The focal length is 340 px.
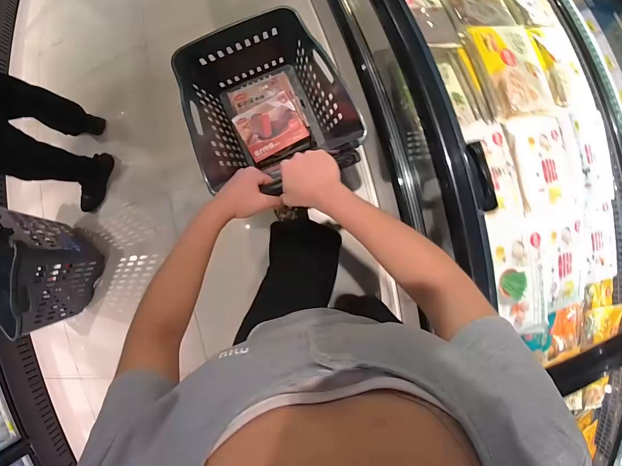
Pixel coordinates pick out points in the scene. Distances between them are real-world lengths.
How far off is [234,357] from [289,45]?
1054 millimetres

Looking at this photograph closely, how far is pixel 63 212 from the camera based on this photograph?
1.329 metres

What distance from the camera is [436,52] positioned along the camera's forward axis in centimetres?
91.6

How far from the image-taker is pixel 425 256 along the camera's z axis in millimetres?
382

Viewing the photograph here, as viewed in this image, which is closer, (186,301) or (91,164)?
(186,301)

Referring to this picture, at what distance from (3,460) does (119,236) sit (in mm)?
1310

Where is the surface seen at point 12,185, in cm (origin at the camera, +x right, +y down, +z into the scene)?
(-152.5, -27.1, 126.0)

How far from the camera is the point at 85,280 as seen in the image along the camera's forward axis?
1167 mm

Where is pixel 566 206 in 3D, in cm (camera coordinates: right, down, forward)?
(62.6, -7.0, 65.7)

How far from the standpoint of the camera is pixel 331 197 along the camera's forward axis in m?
0.480

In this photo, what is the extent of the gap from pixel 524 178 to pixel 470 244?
32.9cm

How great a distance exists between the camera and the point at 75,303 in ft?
3.874

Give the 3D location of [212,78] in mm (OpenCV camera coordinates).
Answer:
(-312, -523, 1030)

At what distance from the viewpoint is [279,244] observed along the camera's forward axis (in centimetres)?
106.7

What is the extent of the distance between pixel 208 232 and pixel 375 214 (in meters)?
0.227

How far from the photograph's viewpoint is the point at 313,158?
0.503 meters

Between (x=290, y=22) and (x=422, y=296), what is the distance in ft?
2.820

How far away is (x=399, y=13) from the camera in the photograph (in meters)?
0.506

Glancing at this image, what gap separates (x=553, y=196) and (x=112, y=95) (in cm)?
165.0
